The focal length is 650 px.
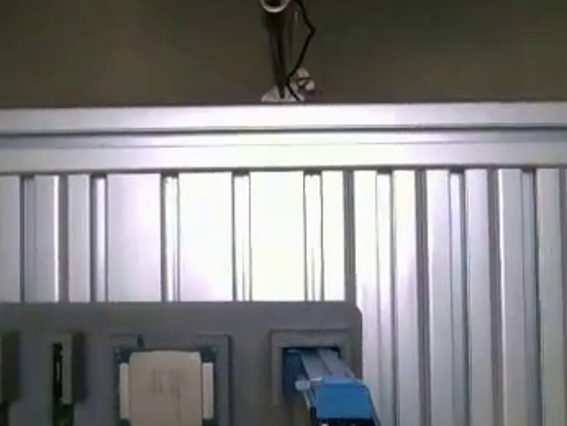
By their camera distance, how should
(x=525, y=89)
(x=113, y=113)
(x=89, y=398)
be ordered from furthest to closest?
(x=525, y=89) > (x=113, y=113) > (x=89, y=398)

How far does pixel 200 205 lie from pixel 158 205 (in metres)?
0.023

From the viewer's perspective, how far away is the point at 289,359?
12.62 inches

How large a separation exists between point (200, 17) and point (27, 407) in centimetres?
100.1

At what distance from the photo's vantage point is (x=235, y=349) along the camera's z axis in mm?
338

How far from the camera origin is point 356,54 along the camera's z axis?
47.29 inches

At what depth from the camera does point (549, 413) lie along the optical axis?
340mm

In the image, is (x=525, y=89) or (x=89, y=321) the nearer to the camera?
(x=89, y=321)

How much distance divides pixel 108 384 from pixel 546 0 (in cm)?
116.6

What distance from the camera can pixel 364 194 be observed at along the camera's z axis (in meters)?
0.355

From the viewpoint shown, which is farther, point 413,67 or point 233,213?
point 413,67

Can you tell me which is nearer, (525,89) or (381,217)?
(381,217)

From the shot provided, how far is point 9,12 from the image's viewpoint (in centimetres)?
122.3

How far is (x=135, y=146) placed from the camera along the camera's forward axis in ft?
1.183

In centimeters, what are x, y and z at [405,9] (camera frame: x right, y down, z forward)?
(22.6, -37.6, 121.3)

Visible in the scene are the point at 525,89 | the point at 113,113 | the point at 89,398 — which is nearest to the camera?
the point at 89,398

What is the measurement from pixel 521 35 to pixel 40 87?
0.897 metres

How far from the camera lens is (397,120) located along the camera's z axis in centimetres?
35.9

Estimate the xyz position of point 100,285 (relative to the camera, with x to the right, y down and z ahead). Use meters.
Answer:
(-0.100, 0.040, 0.350)

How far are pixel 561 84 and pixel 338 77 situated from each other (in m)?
0.413

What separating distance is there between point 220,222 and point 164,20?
95.9 cm

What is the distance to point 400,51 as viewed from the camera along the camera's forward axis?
1.203 m

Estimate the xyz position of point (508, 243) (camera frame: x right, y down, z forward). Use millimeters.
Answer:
(123, 17, 352)
